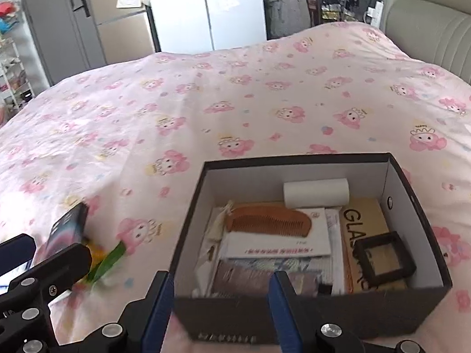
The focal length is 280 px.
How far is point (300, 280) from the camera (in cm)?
29.3
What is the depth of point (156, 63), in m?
1.031
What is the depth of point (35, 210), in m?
0.523
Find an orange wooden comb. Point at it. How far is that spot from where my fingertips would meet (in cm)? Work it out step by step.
Where the fingertips would meet: at (222, 282), depth ≈ 12.9 cm
Orange wooden comb: at (272, 220), depth ≈ 39.0 cm
Forward = object depth − fingertip depth = 39.0 − 12.9 = 26.1 cm
Right of the fingertips ≈ 7.4 cm
Down from the fingertips ≈ -1.7 cm
Distance = √(forward² + right² + down²) = √(26.1² + 7.4² + (-1.7)²) = 27.2 cm
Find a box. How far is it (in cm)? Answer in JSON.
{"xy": [386, 313], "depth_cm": 22.9}
